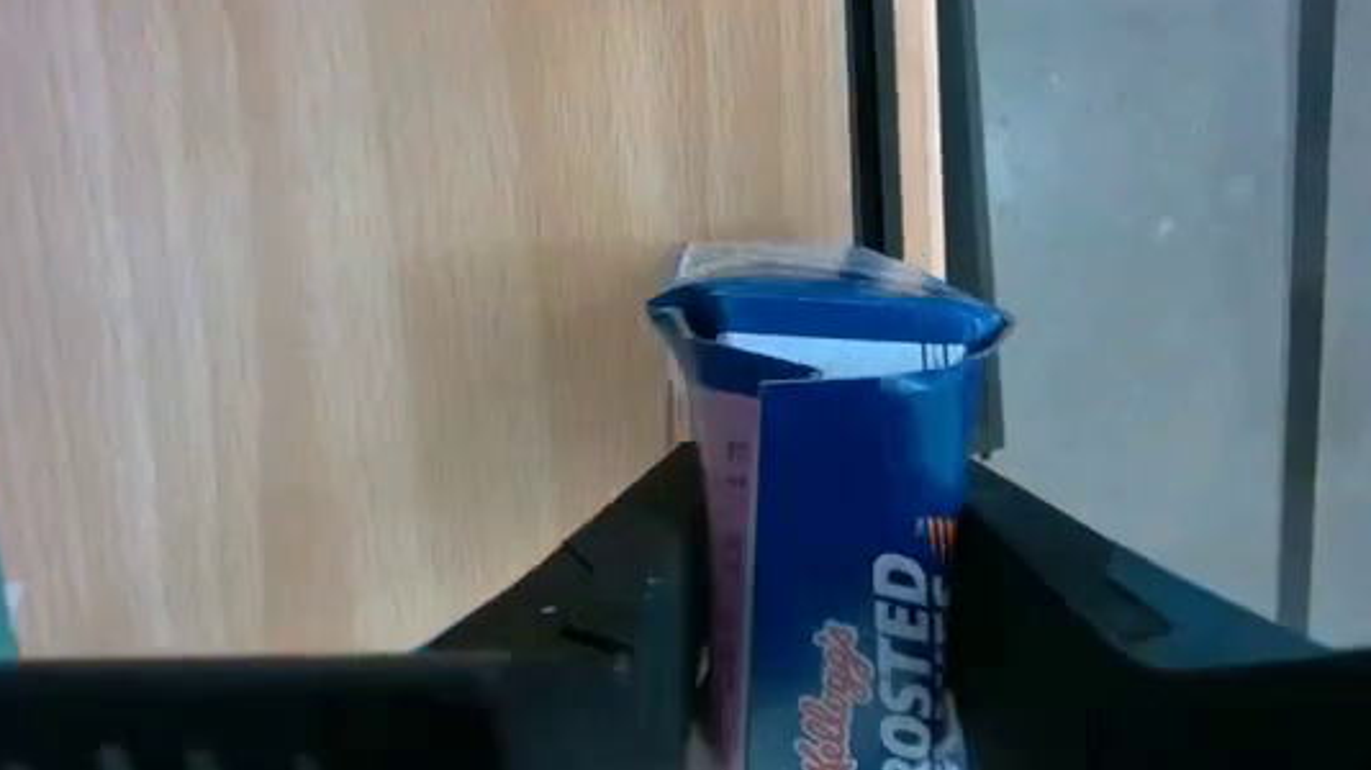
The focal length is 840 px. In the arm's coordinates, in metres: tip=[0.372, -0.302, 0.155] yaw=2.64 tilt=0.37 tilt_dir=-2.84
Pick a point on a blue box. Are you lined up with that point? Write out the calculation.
Blue box: at (822, 558)
Where the gripper would land: (691, 382)
Gap right in the picture ~ -0.013 m, ignoring height (the point only appears right of the landing spot because of the viewpoint)
Gap up in the picture ~ 0.002 m
Picture right, in the arm's axes = (cos(yaw), sin(yaw)) = (cos(2.64), sin(2.64)) = (-0.877, 0.481)
Picture up, in the arm's axes = (-sin(yaw), cos(yaw)) = (-0.481, -0.877)
Move = gap right * picture right + gap up * picture up = -0.013 * (-0.877, 0.481) + 0.002 * (-0.481, -0.877) = (0.010, -0.008) m
Goal = tip + move = (0.372, -0.302) + (0.010, -0.008) = (0.382, -0.310) m
Length of the move = sqrt(0.010**2 + (-0.008)**2) = 0.013 m
Lined up (within 0.02 m)? 0.013 < 0.02, so yes
